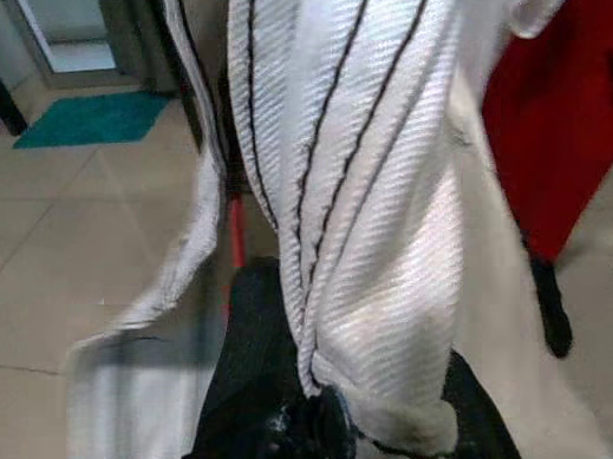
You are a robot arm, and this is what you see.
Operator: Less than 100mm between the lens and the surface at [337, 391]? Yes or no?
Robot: Yes.
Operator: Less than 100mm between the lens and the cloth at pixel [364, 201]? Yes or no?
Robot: Yes.
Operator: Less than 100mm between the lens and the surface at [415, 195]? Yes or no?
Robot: Yes.
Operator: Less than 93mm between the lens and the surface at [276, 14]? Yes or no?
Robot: Yes.
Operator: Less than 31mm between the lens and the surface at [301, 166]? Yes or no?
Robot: No.
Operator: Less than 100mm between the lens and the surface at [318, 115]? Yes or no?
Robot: Yes.
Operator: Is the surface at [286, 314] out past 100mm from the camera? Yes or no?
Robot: No.
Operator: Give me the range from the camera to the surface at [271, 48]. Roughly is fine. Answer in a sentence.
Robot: The picture puts the surface at [271, 48] at a depth of 65mm.
